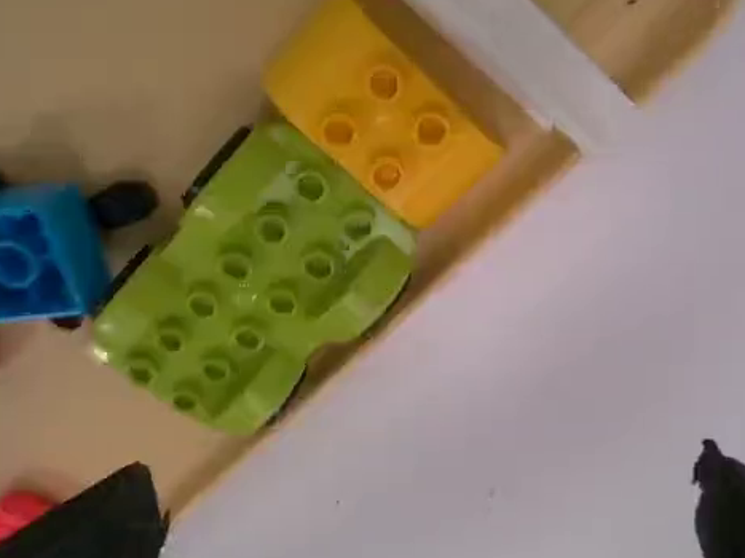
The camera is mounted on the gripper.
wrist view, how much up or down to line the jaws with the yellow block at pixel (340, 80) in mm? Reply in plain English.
Viewed through the wrist-mounted camera, the yellow block is displaced vertically from the gripper's boresight by 46 mm up.
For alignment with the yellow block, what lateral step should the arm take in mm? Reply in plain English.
The left-right offset of the yellow block with respect to the end effector is 22 mm left.
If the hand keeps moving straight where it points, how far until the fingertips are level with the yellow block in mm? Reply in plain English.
In the pointing direction, the distance still to close between the jaws and the yellow block is 93 mm.
